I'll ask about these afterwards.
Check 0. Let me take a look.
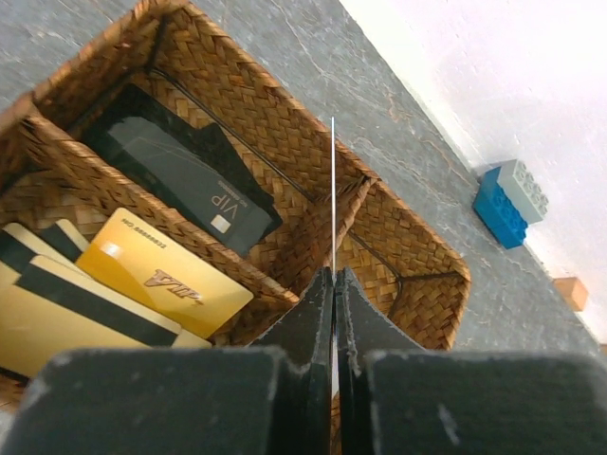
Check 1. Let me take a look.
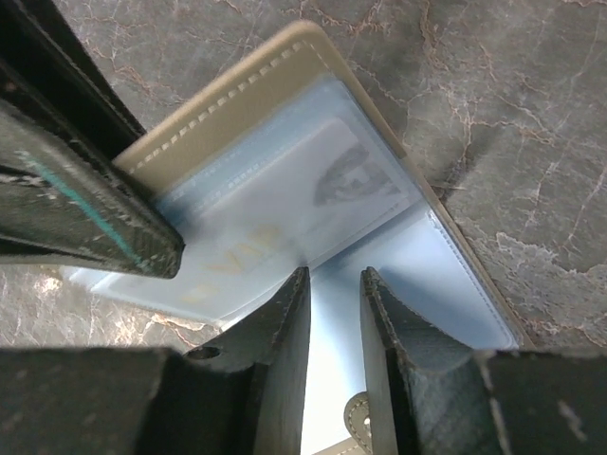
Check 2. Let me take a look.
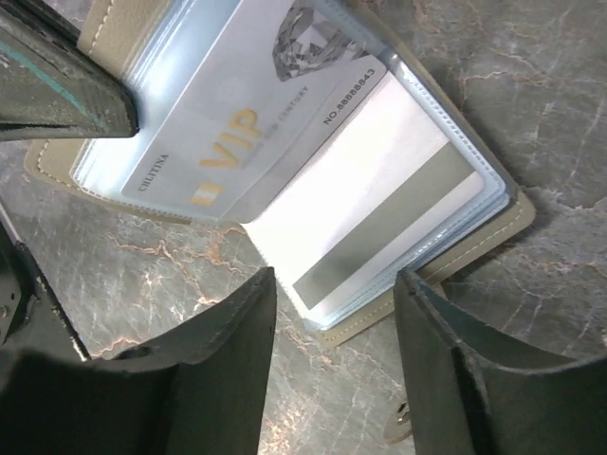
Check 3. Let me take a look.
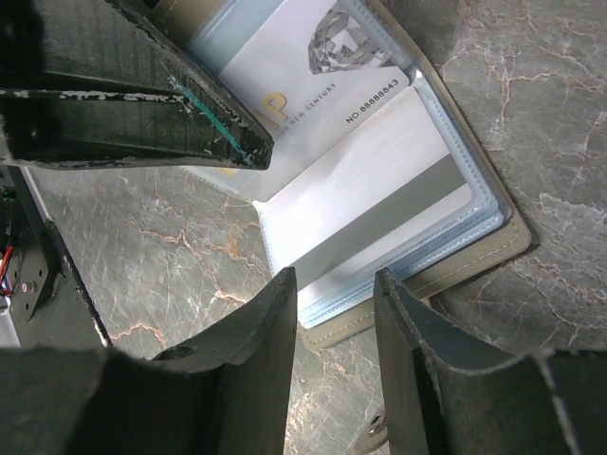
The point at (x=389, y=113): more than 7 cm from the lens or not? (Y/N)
Y
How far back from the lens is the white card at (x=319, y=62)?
14.1 cm
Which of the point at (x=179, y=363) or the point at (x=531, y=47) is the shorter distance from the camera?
The point at (x=179, y=363)
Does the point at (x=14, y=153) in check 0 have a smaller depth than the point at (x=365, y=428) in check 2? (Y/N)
N
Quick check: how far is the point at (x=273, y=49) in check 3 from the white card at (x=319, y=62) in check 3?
1.6 cm
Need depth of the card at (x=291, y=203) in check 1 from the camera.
12.5 cm
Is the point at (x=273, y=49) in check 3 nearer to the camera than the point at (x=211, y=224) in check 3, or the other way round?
The point at (x=273, y=49) in check 3
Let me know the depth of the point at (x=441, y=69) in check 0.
39.1 cm
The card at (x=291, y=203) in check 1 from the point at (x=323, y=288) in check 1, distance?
5.4 cm
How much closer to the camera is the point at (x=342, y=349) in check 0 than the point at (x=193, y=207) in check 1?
3.8 cm
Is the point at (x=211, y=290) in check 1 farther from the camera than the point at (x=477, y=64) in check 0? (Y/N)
N
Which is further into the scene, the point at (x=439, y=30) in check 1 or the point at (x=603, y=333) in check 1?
The point at (x=439, y=30) in check 1
